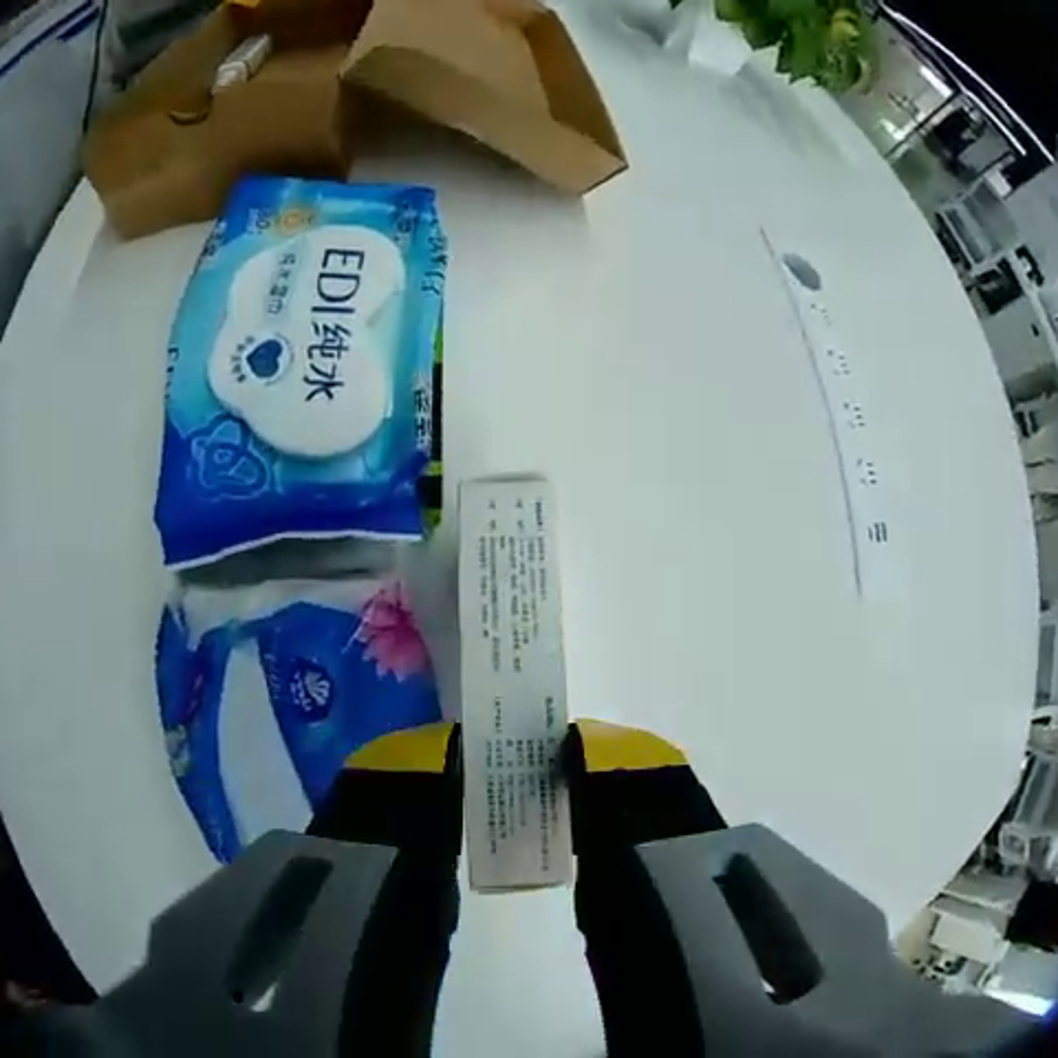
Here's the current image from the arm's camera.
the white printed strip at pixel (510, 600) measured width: 2.6 cm.
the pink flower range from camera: 14.0 cm.
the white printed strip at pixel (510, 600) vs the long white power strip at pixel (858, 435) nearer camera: The white printed strip.
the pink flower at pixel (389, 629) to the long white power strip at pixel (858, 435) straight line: 32.3 cm.
